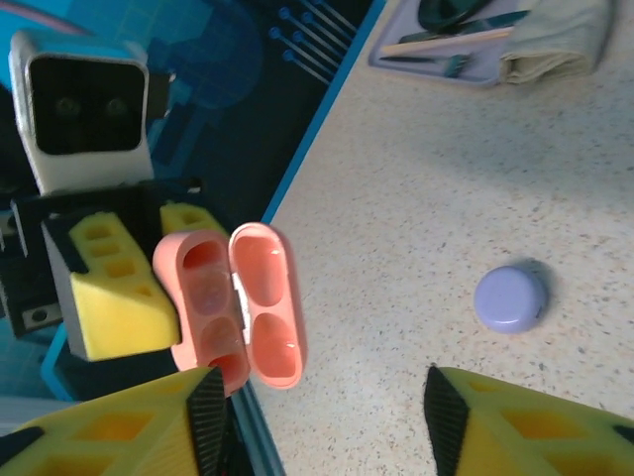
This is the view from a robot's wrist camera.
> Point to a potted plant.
This photo doesn't show any potted plant.
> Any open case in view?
Yes.
